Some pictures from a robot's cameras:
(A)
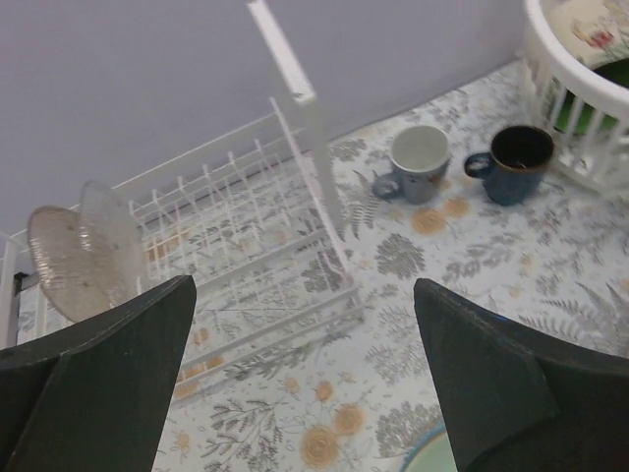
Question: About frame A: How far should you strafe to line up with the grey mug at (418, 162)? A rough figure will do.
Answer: Approximately 5 inches right.

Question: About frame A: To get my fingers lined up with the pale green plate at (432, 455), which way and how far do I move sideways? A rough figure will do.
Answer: Close to 5 inches right.

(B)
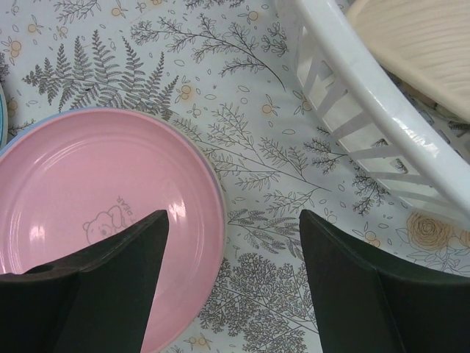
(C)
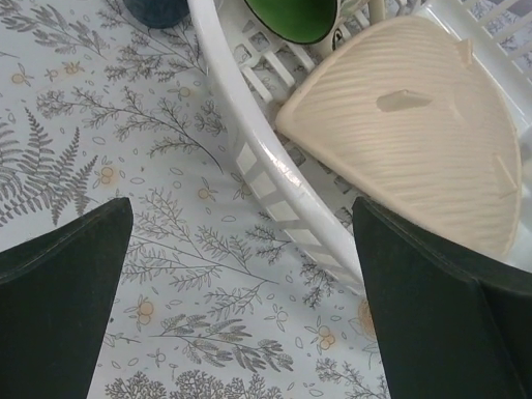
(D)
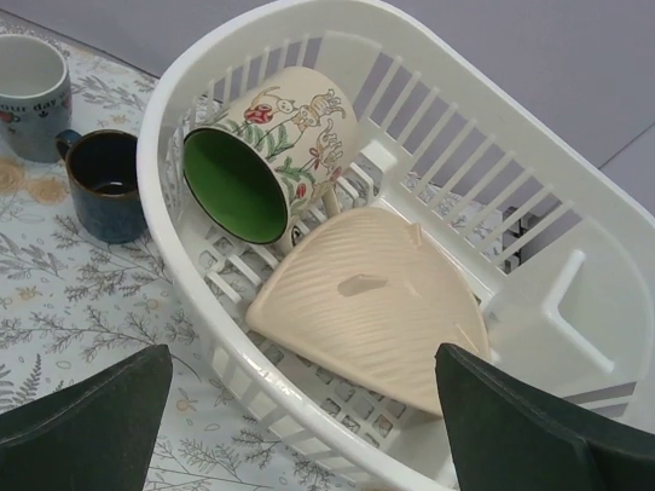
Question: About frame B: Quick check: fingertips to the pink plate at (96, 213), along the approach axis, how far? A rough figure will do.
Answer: The pink plate at (96, 213): 2 inches.

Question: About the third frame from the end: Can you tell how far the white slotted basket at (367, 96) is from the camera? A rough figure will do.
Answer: Looks like 4 inches.

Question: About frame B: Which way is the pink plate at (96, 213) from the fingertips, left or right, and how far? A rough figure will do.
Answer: Probably 5 inches left.

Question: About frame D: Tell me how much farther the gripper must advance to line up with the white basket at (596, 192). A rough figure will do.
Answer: 9 inches along the approach axis.

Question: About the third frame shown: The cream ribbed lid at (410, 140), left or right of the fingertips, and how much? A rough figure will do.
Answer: Roughly 5 inches right for the cream ribbed lid at (410, 140).

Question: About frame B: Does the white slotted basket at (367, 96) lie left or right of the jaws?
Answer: Pretty sure it's right.

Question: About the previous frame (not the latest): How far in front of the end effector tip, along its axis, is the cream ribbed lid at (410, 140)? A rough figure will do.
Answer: Estimated 4 inches.

